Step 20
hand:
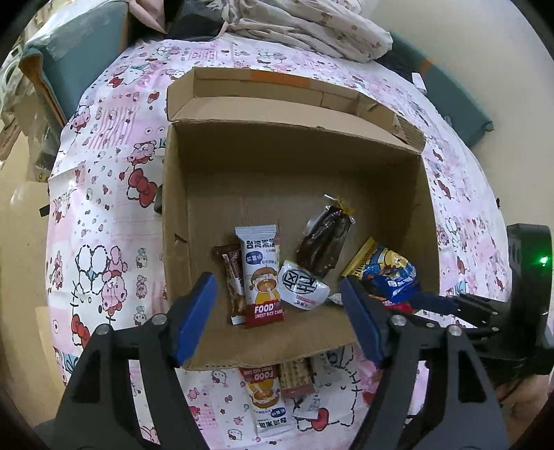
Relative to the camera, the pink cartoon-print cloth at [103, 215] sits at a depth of 0.213 metres.
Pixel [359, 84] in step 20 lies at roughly 0.545 metres from the camera.
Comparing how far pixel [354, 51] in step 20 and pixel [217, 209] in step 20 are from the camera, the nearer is pixel [217, 209] in step 20.
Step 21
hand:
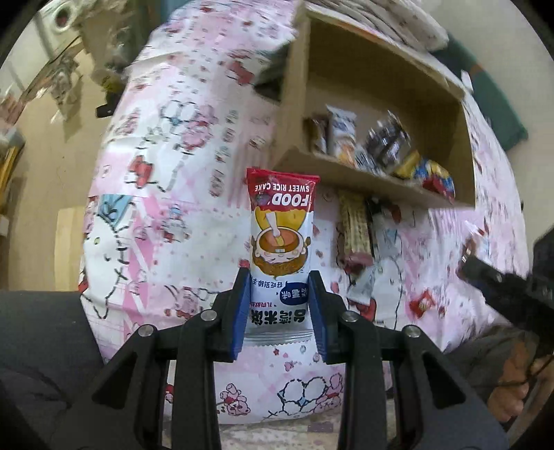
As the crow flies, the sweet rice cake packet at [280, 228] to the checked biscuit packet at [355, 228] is 0.145 metres.
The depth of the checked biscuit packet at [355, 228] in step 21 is 0.231 metres.
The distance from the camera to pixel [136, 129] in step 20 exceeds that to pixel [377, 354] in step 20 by 0.221 metres.
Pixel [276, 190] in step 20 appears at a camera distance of 0.260 metres.
